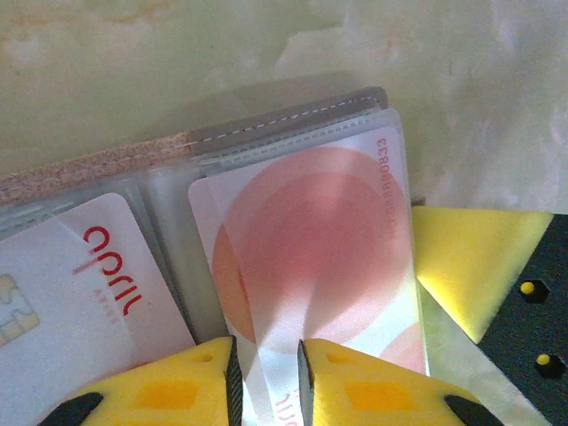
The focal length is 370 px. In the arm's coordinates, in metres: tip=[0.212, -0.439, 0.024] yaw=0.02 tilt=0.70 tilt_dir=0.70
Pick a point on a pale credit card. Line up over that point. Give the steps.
Pale credit card: at (315, 265)
Going straight down, the gripper lands at: (272, 333)
Offset right in the picture ~ 0.006 m
Offset up in the picture ~ 0.019 m
Picture right, in the arm's axes = (cos(yaw), sin(yaw)) = (cos(0.02), sin(0.02)) = (1.000, 0.020)
Picture up, in the arm's axes = (-sin(yaw), cos(yaw)) = (-0.020, 1.000)
Move = offset right * picture right + offset up * picture up = 0.006 * (1.000, 0.020) + 0.019 * (-0.020, 1.000) = (0.006, 0.019) m
Goal = tip + move = (0.212, -0.439) + (0.006, 0.019) = (0.218, -0.420) m
Length of the move = sqrt(0.006**2 + 0.019**2) = 0.01992 m
Already lined up (within 0.02 m)? 0.01992 < 0.02, so yes
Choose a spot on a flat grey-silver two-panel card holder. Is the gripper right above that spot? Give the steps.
Flat grey-silver two-panel card holder: at (287, 118)
Going straight down, the gripper lands at: (272, 333)
Offset right in the picture ~ 0.008 m
Offset up in the picture ~ 0.056 m
Picture right, in the arm's axes = (cos(yaw), sin(yaw)) = (cos(0.02), sin(0.02)) = (1.000, 0.020)
Picture up, in the arm's axes = (-sin(yaw), cos(yaw)) = (-0.020, 1.000)
Move = offset right * picture right + offset up * picture up = 0.008 * (1.000, 0.020) + 0.056 * (-0.020, 1.000) = (0.007, 0.056) m
Goal = tip + move = (0.212, -0.439) + (0.007, 0.056) = (0.219, -0.383) m
Length of the move = sqrt(0.007**2 + 0.056**2) = 0.056 m
Lined up (within 0.02 m)? 0.056 >= 0.02, so no
